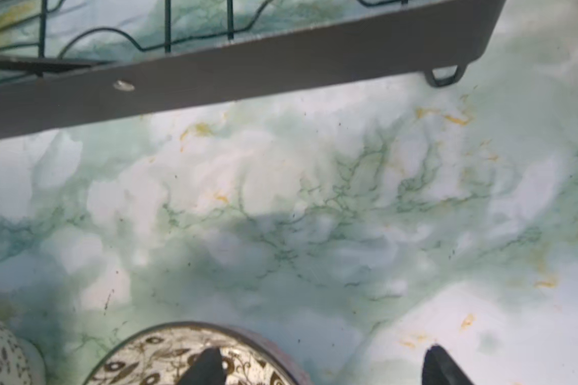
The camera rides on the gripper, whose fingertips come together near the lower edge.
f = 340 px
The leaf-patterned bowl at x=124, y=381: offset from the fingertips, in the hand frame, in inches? 3.2 inches to the left, 2.1 inches down and 1.2 inches forward
